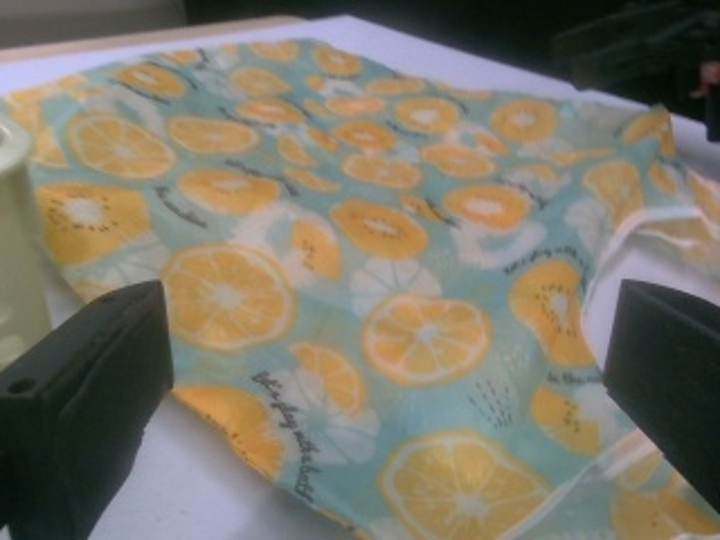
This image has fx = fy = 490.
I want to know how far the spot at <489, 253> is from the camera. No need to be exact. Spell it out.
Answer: Twenty-five centimetres
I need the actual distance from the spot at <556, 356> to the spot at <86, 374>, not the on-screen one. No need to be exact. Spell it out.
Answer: Eighteen centimetres
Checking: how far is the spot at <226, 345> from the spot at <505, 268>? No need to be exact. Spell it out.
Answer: Fourteen centimetres
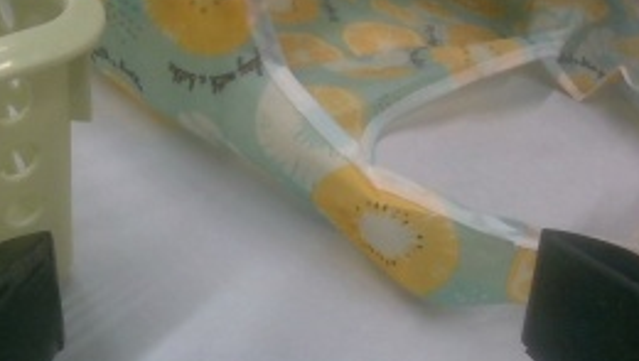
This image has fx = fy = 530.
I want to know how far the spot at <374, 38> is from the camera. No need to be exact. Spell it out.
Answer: Twenty-nine centimetres
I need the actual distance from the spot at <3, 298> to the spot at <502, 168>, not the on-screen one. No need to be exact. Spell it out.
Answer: Twenty-two centimetres
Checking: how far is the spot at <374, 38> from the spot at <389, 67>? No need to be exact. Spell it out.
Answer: Three centimetres
